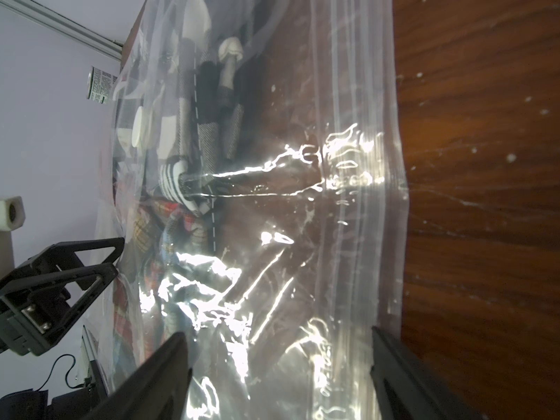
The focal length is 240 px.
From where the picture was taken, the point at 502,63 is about 8.3 cm away.
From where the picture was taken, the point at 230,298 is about 16.2 cm away.
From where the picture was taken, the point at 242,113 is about 15.9 cm away.
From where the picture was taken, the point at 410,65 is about 10.1 cm away.
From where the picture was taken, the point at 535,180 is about 7.7 cm away.
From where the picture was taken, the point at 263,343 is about 14.3 cm away.
